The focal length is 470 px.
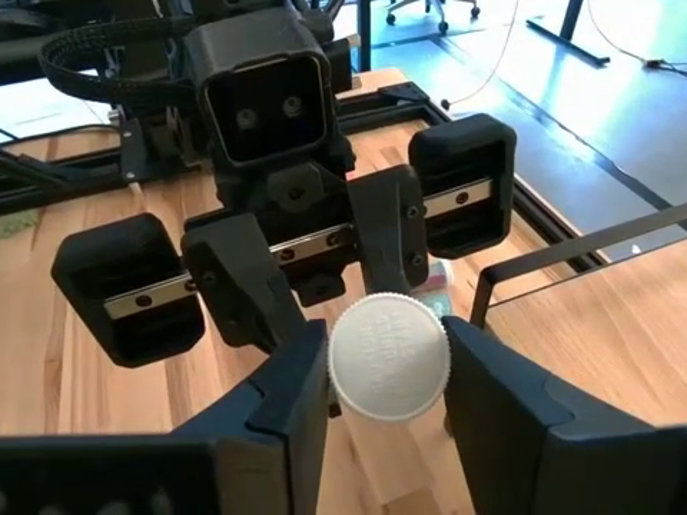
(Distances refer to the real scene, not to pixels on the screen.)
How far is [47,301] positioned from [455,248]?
17.27 inches

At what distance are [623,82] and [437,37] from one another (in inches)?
47.06

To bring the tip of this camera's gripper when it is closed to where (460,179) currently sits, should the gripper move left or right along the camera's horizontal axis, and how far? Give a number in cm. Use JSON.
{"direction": "right", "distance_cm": 3.8}

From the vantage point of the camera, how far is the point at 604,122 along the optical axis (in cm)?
230.4

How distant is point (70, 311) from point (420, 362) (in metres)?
0.464

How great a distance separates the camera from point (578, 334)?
0.245 metres

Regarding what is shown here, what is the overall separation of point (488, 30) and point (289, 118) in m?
3.536

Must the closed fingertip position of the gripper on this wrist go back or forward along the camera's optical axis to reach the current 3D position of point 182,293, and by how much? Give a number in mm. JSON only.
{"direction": "forward", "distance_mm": 62}

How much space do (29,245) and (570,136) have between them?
230.4 centimetres

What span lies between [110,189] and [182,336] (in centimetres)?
49.6

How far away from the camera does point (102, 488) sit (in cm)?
3.6

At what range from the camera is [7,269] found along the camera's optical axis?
50.1 centimetres

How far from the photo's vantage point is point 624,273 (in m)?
0.274

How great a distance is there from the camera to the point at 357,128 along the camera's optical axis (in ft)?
2.214

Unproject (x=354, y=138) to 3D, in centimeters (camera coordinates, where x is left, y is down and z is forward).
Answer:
(-1.5, -17.2, 66.7)

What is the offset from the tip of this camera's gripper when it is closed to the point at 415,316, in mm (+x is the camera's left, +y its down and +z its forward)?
(-4, -6, -12)

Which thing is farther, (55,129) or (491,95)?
(491,95)

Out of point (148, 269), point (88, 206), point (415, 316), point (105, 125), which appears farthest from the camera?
point (105, 125)

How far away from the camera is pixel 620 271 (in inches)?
10.85

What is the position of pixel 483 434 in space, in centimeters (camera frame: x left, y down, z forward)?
(-2.3, 2.9, 7.7)

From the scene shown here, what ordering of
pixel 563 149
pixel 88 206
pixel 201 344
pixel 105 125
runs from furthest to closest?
pixel 563 149, pixel 105 125, pixel 88 206, pixel 201 344

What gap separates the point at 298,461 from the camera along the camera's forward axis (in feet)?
0.223

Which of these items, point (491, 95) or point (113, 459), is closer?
point (113, 459)

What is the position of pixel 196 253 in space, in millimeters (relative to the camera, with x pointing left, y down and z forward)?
(52, -1, 163)

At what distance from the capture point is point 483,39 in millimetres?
3106

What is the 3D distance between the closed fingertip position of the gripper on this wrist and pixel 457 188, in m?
0.102

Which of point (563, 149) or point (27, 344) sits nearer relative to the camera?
point (27, 344)
